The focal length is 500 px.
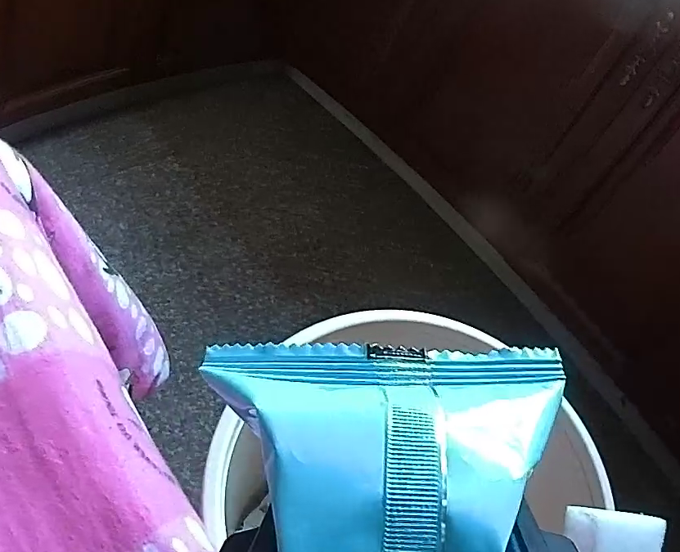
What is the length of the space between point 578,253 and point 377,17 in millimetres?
690

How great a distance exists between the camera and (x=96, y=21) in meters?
0.898

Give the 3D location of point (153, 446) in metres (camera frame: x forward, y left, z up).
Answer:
(0.173, 0.072, -0.061)

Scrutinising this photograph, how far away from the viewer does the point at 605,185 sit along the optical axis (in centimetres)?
79.8

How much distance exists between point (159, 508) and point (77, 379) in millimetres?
54

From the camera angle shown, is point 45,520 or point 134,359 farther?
point 134,359

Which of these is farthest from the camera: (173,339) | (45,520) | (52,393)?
(173,339)

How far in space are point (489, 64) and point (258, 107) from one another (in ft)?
2.021

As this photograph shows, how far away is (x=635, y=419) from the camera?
877 mm

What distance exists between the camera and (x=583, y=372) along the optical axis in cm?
95.8

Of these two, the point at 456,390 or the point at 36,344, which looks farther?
the point at 36,344

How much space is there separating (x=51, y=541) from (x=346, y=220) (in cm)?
98.7

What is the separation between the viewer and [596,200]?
82.4 centimetres

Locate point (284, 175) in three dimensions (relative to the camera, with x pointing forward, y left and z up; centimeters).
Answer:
(112.8, 12.7, 23.0)

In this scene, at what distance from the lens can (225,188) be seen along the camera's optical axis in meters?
1.057

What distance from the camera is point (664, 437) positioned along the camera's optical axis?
0.828 meters

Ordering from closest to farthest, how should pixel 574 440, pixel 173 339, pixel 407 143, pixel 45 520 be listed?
pixel 45 520 → pixel 574 440 → pixel 173 339 → pixel 407 143

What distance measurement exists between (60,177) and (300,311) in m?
0.615

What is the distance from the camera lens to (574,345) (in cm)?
96.0

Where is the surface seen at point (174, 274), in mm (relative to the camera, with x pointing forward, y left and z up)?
(892, 302, 11)

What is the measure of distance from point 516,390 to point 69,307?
169 mm

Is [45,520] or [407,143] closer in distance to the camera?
[45,520]

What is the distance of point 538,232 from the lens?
3.117 feet
